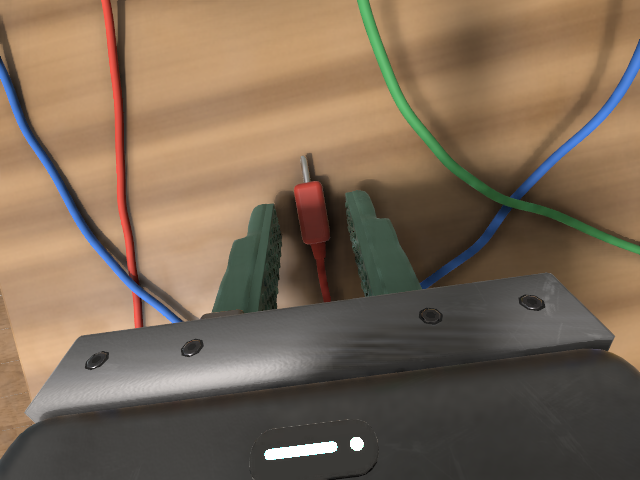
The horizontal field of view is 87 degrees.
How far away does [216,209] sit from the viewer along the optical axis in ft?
0.587

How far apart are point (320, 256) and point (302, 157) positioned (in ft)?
0.163

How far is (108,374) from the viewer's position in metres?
0.069

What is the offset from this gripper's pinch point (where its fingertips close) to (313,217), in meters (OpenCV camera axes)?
(0.001, 0.001, 0.000)

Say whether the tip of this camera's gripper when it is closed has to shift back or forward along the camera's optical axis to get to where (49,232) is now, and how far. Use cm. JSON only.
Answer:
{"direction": "forward", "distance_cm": 1.9}

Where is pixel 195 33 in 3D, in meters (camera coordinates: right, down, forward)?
(-0.064, -0.106, 0.175)

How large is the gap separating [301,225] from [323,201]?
1.6 cm

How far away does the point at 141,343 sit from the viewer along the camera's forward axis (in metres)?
0.075

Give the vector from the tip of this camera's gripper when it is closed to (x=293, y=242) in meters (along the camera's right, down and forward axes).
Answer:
(-0.010, 0.013, 0.015)

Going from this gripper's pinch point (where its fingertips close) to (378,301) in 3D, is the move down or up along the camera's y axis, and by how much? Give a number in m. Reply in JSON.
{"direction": "down", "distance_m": 0.025}

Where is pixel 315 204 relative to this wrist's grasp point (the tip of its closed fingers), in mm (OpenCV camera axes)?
(1, -5, 0)

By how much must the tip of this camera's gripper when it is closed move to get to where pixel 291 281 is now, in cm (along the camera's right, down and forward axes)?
(-1.1, 3.4, 1.6)

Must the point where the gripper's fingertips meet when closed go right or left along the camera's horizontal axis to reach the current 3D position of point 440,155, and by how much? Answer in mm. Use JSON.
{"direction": "right", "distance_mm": 53}

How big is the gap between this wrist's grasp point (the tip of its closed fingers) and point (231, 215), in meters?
0.046

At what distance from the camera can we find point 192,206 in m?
0.179

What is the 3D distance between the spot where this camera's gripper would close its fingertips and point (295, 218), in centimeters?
1.7

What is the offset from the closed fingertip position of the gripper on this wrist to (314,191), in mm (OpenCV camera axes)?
(1, -12, 0)

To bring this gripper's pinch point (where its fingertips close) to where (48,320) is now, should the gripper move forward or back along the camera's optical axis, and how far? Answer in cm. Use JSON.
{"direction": "forward", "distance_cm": 2.1}

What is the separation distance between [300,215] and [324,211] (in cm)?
1.2

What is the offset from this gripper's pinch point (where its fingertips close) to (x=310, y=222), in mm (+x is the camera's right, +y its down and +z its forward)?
(-1, 3, 0)
